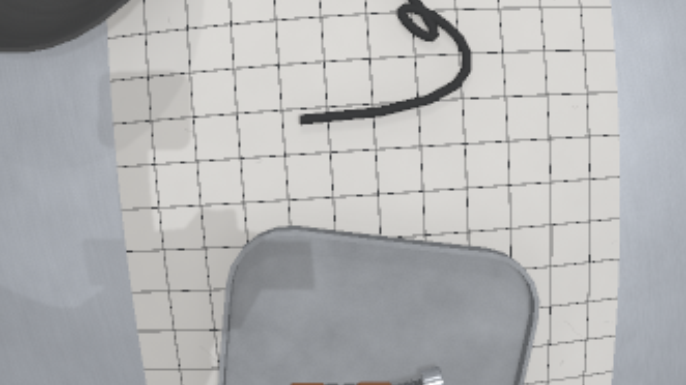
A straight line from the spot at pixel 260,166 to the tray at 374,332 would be 12.4 cm long.
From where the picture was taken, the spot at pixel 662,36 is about 35.4 cm away.
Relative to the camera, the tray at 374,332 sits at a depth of 37.6 cm.
